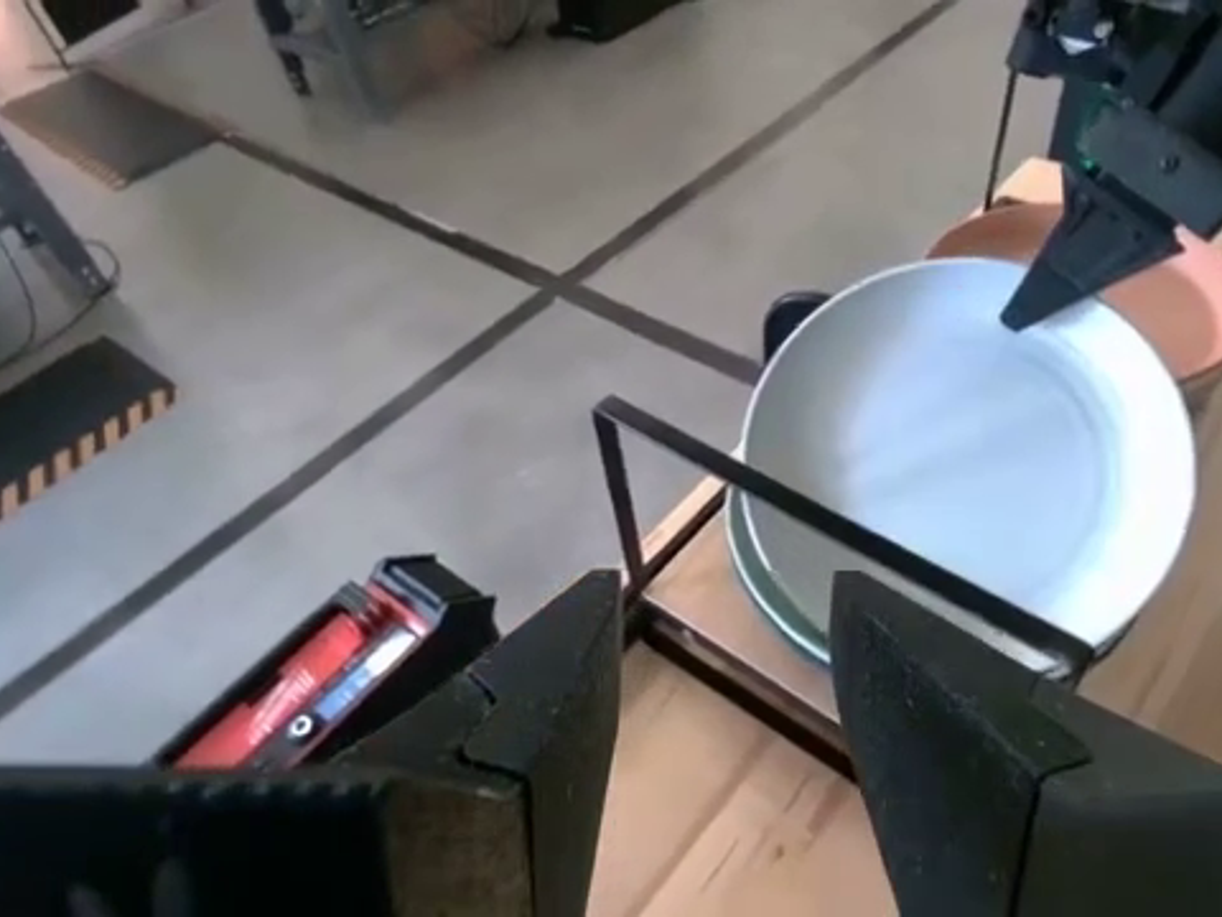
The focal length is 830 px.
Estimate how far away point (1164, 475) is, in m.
0.34
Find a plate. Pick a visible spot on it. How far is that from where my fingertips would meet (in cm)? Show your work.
Where the fingertips would meet: pixel (738, 609), depth ≈ 11.0 cm
Plate: pixel (994, 441), depth ≈ 40.4 cm
Ahead = object depth - fingertip depth = 40.4 - 11.0 = 29.4 cm
Right of the fingertips ≈ 15.3 cm
Down from the fingertips ≈ -3.0 cm
Straight-line distance = √(ahead² + right² + down²) = √(29.4² + 15.3² + (-3.0)²) = 33.3 cm
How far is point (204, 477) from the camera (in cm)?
197.7
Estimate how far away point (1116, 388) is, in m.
0.37
